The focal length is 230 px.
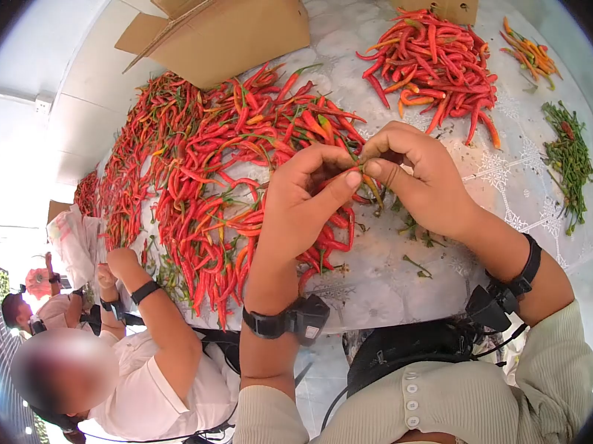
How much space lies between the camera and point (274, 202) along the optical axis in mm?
196

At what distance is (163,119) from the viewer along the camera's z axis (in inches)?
16.91

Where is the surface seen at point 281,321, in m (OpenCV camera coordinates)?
(-0.017, 0.112, 0.240)

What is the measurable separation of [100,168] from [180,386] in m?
1.031

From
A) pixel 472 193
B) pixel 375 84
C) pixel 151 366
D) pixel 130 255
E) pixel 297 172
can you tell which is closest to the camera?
pixel 297 172

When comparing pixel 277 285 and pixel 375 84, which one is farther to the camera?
pixel 375 84

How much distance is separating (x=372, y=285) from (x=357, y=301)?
0.029 meters

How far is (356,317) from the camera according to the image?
0.873ft

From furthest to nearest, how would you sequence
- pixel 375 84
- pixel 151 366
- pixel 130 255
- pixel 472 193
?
1. pixel 130 255
2. pixel 151 366
3. pixel 375 84
4. pixel 472 193

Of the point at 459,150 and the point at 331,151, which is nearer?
the point at 331,151

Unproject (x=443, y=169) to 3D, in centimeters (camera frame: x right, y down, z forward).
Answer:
(11.7, -4.4, 15.2)

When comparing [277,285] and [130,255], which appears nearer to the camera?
[277,285]

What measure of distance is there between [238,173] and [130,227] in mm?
392

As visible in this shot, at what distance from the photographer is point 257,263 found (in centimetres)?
22.1

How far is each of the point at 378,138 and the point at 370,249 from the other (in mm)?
141

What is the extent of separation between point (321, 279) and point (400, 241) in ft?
0.365

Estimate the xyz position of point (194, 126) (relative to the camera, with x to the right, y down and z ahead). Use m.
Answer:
(-0.214, -0.202, 0.417)

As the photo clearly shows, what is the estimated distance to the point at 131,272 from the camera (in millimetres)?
396

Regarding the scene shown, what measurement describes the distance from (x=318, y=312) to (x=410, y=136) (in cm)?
18.9

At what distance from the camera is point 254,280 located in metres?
0.226

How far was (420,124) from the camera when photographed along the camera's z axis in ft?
0.823

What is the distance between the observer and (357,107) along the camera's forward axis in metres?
0.289

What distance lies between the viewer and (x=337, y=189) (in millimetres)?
186
